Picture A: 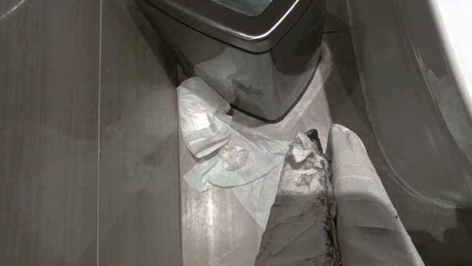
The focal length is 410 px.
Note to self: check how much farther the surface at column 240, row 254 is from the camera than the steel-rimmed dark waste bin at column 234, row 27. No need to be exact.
The surface at column 240, row 254 is more remote from the camera than the steel-rimmed dark waste bin at column 234, row 27 by 21 cm.
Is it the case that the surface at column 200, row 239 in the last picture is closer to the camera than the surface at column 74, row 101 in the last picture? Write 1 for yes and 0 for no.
0
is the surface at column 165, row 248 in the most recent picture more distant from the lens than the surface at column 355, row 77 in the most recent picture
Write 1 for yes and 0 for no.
0
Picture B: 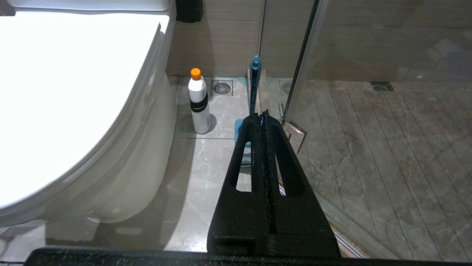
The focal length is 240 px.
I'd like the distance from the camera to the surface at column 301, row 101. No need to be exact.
From the lens, the surface at column 301, row 101 is about 46 cm away.
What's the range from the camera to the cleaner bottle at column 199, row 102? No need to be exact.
The camera is separated from the cleaner bottle at column 199, row 102 by 75 cm.
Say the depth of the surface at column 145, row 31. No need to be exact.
The camera sees the surface at column 145, row 31 at a depth of 55 cm.
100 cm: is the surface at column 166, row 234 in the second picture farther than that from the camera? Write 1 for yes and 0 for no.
0
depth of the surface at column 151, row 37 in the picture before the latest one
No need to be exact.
The camera sees the surface at column 151, row 37 in the picture before the latest one at a depth of 67 cm.
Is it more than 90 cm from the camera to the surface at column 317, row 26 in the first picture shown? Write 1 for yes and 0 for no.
0
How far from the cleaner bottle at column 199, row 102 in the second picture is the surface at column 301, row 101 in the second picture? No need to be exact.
distance from the surface at column 301, row 101 in the second picture to the cleaner bottle at column 199, row 102 in the second picture is roughly 38 cm
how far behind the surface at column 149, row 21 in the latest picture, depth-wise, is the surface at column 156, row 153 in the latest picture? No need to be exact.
Relative to the camera, the surface at column 156, row 153 in the latest picture is deeper than the surface at column 149, row 21 in the latest picture by 12 cm.
